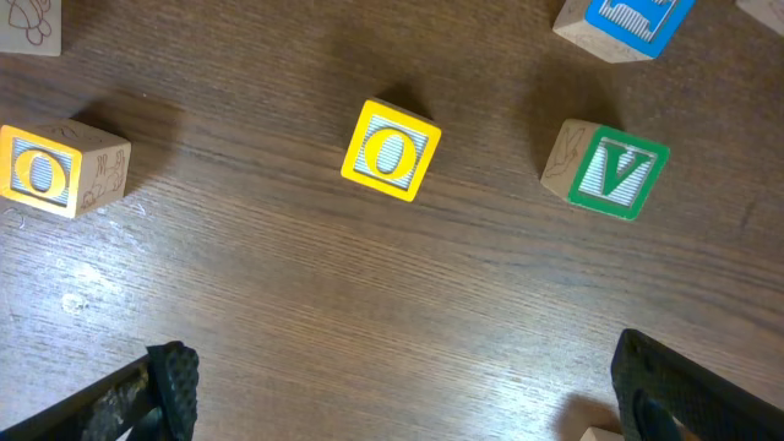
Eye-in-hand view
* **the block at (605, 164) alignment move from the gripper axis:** Right: 8.0 centimeters and up: 2.6 centimeters.
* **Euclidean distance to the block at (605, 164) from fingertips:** 11.1 centimeters.
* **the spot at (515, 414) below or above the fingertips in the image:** Below.
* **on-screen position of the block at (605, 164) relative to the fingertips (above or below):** Above.
